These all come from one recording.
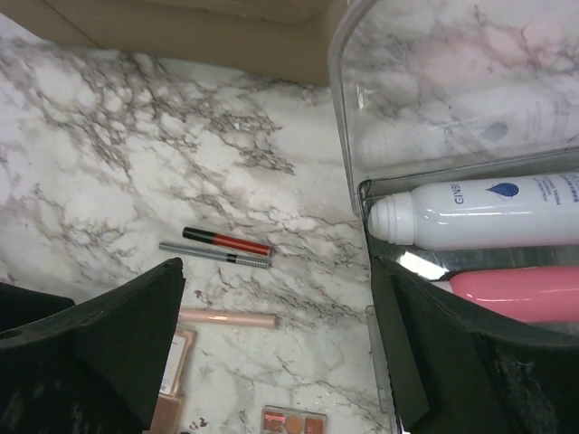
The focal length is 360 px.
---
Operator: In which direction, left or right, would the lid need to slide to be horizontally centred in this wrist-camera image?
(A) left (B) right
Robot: (A) left
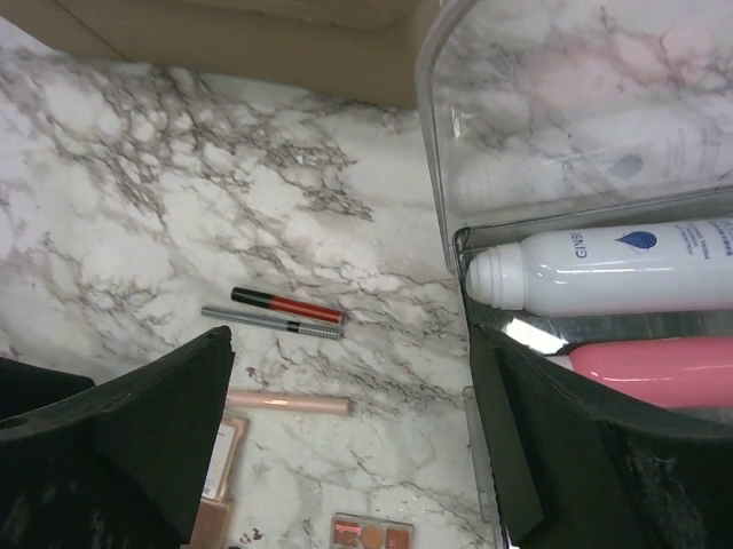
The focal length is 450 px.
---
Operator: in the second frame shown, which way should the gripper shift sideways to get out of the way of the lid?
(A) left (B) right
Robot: (A) left
